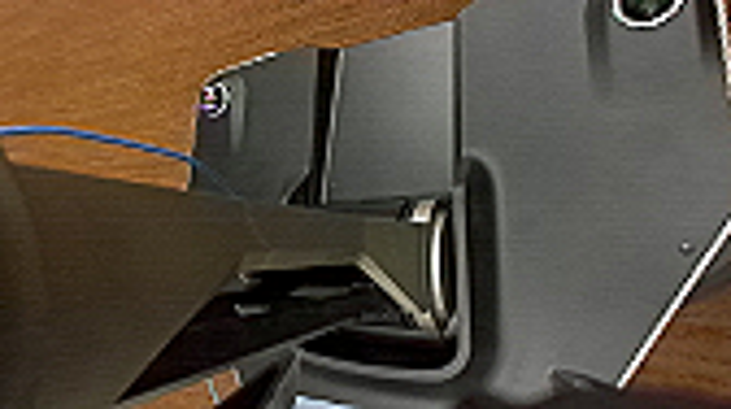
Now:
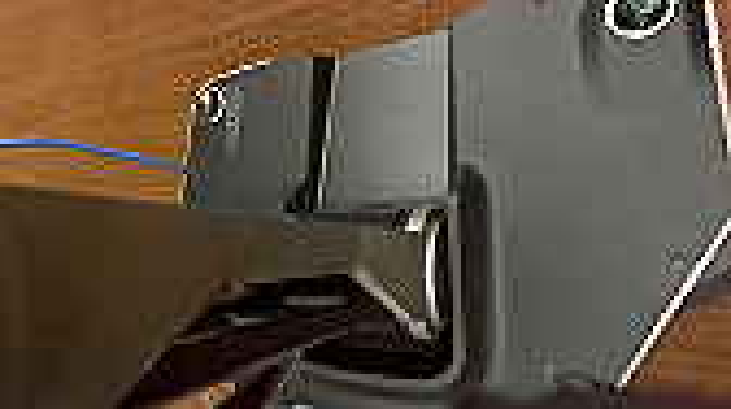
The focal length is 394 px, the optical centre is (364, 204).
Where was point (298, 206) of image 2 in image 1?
[302, 199]
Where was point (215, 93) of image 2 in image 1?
[219, 88]
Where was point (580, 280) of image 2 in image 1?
[586, 272]
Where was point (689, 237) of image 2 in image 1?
[697, 229]
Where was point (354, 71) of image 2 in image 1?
[359, 64]
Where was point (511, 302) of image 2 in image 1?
[516, 294]
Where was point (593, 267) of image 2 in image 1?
[600, 259]
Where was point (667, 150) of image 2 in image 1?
[676, 140]
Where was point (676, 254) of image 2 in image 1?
[684, 246]
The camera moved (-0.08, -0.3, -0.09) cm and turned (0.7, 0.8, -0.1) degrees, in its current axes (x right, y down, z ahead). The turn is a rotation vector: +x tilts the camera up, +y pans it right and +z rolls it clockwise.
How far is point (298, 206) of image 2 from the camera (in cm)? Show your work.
Same point in image 1: (302, 199)
Lens distortion: small
Without the rotation = (302, 199) rotated by (-0.7, -0.8, 0.1) degrees = (296, 204)
Shift in x = 296 - 298 = -2 px, too small to triangulate
Depth ≈ 49.5 cm
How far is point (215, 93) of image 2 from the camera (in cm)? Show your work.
Same point in image 1: (219, 88)
Lens distortion: small
Without the rotation = (219, 88) rotated by (-0.7, -0.8, 0.1) degrees = (213, 92)
Shift in x = 213 - 215 = -2 px, too small to triangulate
Depth ≈ 57.6 cm
